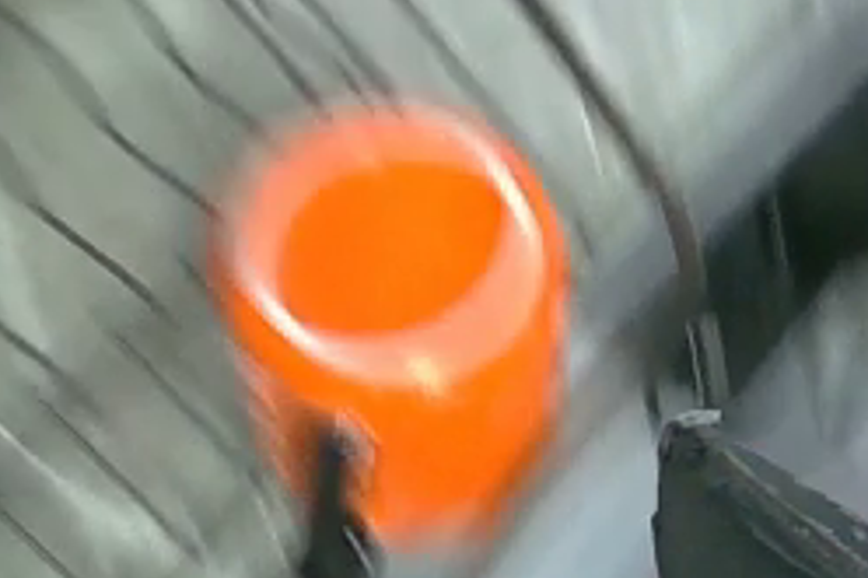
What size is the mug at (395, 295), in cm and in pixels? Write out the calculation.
Actual span ≈ 11.8 cm
Endpoints: (395, 106), (395, 551)
Apparent span = 551 − 106 = 445 px
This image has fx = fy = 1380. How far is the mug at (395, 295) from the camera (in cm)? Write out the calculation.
Distance from the camera = focal length × actual span ÷ apparent span = 1380 × 11.8 ÷ 445 = 36.6 cm
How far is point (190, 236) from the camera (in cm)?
45.0
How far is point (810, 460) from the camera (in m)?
0.561
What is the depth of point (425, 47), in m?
0.496
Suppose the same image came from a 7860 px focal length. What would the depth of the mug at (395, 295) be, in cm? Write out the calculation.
Distance from the camera = focal length × actual span ÷ apparent span = 7860 × 11.8 ÷ 445 = 208.4 cm
